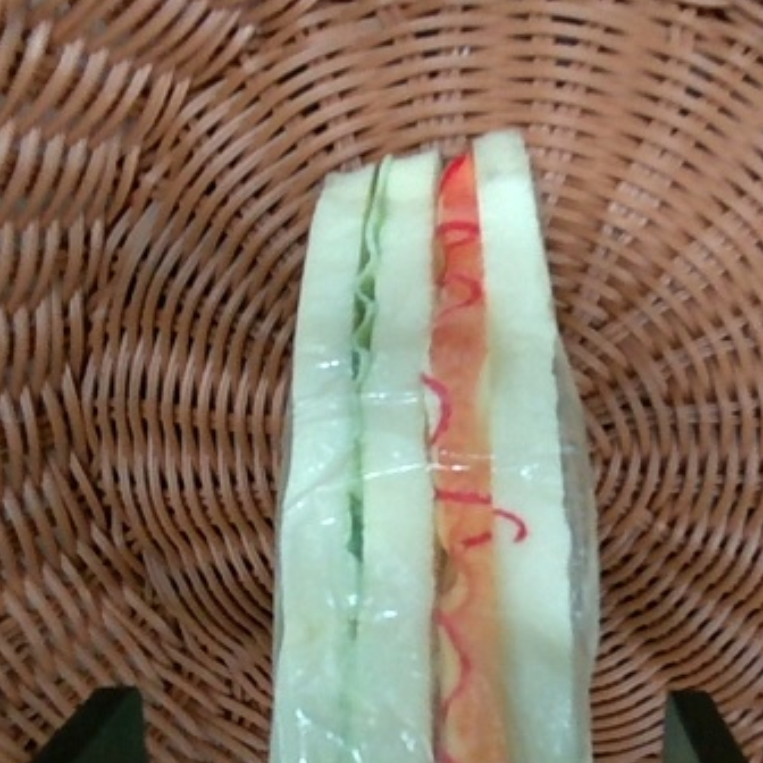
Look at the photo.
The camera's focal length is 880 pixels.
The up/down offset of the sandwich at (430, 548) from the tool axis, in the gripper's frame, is 3.5 centimeters up.
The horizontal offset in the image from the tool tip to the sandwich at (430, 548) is 0.5 centimeters to the right.
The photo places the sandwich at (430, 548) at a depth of 14.3 centimeters.
